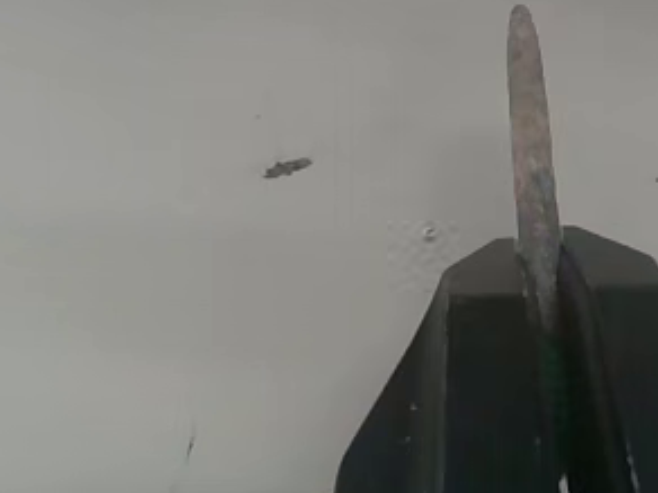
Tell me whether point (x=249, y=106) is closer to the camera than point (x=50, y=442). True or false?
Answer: false
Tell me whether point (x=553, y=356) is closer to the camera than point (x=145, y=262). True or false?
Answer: true
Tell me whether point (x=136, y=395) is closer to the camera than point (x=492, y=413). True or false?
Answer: false
